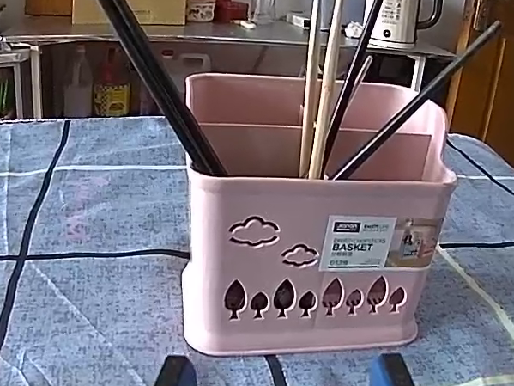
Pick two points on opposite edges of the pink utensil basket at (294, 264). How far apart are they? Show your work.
Real size: about 13.7 cm
Opposite edges: (190, 213), (443, 218)
Size in pixels = sqrt((443 - 190)^2 + (218 - 213)^2) = 253 px
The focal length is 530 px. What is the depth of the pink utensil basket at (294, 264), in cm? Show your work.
Distance = focal length * real size / size in pixels = 530 * 13.7 / 253 = 28.7 cm
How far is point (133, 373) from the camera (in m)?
0.269
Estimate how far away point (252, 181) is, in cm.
25.2
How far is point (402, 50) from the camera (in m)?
1.280
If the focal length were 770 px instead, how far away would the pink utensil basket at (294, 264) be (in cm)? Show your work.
Distance = focal length * real size / size in pixels = 770 * 13.7 / 253 = 41.7 cm
